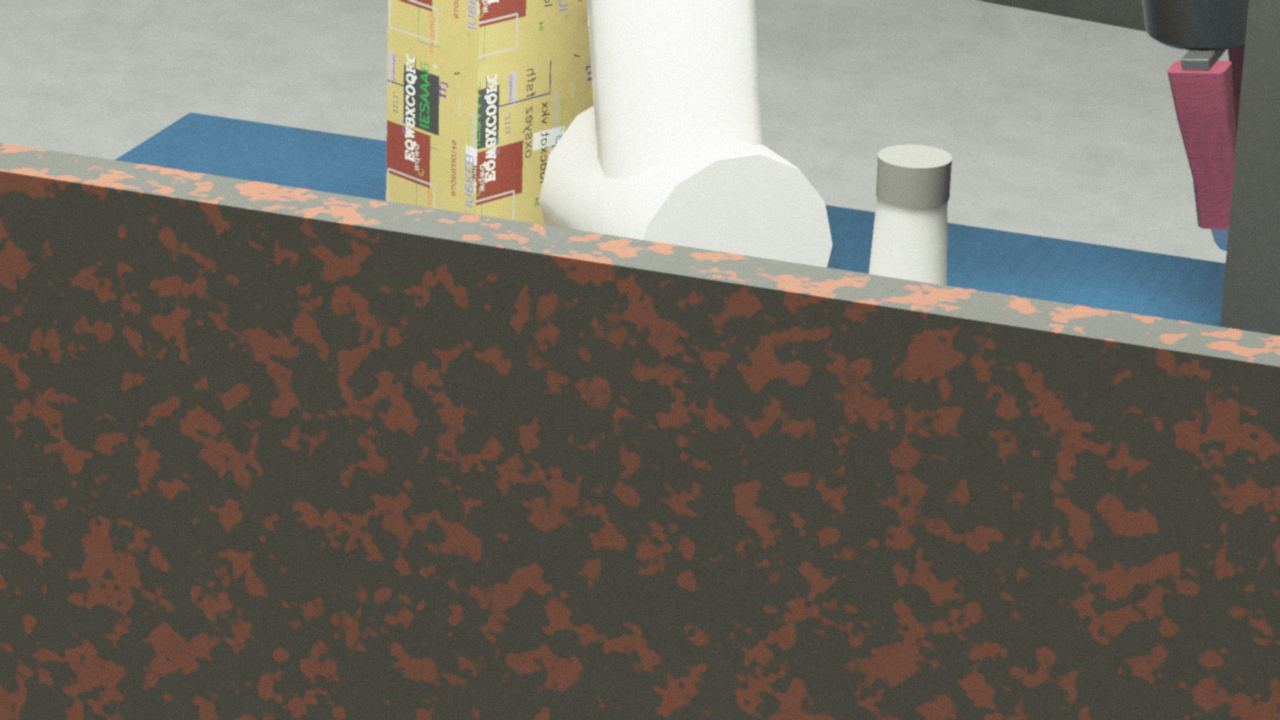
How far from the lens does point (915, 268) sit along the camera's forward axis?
5.366 ft

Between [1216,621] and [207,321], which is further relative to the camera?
[207,321]

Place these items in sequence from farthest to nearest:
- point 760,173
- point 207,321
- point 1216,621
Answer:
point 760,173 > point 207,321 > point 1216,621

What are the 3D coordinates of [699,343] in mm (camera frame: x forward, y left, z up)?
(979, -14, 4)

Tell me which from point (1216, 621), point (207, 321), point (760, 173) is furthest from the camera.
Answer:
point (760, 173)

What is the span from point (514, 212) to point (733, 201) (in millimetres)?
147

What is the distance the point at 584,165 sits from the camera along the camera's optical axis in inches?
73.92

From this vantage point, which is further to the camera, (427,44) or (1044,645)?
(427,44)

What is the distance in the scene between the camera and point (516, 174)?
192.9cm

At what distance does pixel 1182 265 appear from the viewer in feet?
7.251

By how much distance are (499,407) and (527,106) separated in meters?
0.928

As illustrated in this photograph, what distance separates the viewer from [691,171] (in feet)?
5.966

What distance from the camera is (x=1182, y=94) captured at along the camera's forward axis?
1955 mm

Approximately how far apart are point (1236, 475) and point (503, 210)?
1014 millimetres

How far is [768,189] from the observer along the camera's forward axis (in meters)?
1.836

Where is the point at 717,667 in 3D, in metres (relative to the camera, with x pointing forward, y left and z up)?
(1.007, -0.019, -0.077)

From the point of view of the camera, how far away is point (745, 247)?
184.1cm

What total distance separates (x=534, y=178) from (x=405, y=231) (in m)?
0.943

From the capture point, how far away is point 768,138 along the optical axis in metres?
4.399

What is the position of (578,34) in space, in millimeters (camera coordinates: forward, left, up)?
(1932, 29, 156)

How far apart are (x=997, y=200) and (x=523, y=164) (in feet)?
7.673

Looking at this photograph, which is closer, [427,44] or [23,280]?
[23,280]

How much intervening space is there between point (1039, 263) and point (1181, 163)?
2.194m
